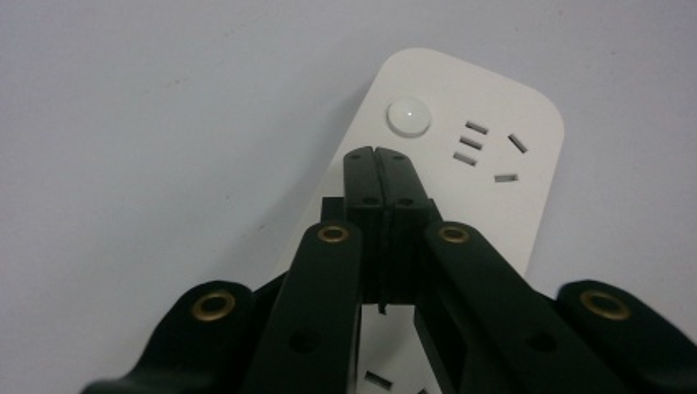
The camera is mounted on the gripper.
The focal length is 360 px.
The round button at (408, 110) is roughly 0.6 in across.
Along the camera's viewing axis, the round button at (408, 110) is 4.8 in out.
